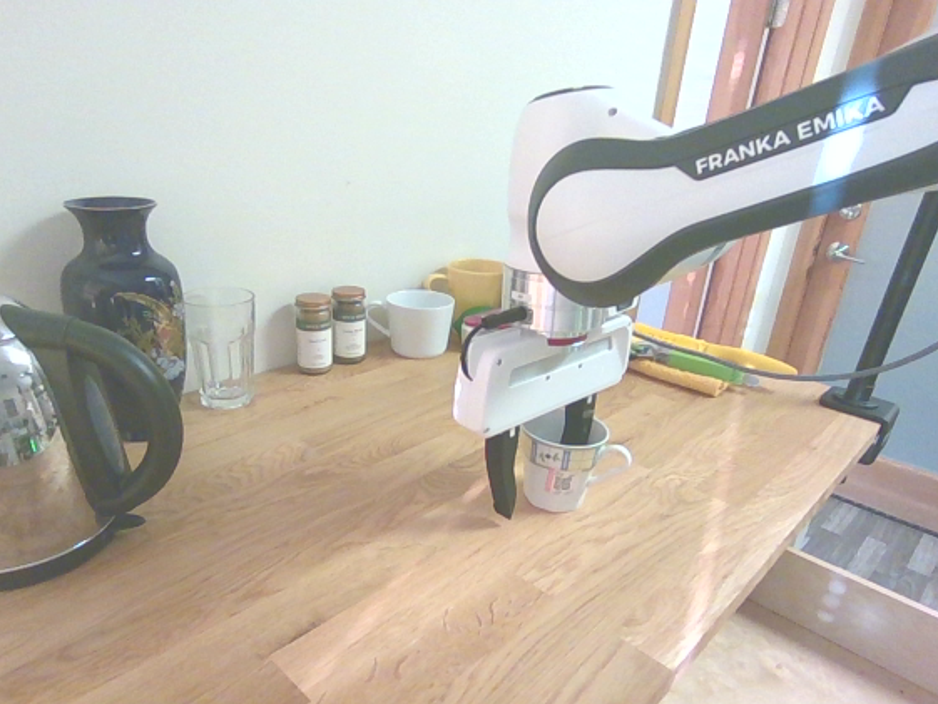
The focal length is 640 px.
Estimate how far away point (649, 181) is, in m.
0.349
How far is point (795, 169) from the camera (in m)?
0.311
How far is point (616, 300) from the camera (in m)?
0.393
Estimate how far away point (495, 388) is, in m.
0.511
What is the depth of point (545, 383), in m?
0.550
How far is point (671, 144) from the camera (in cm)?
34.1
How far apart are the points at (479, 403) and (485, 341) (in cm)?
4.9
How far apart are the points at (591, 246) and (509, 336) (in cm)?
14.4
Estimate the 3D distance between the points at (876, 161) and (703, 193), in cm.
7.4
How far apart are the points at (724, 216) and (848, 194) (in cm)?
5.3
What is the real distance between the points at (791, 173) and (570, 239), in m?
0.114
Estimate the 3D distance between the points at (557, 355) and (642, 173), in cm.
22.0
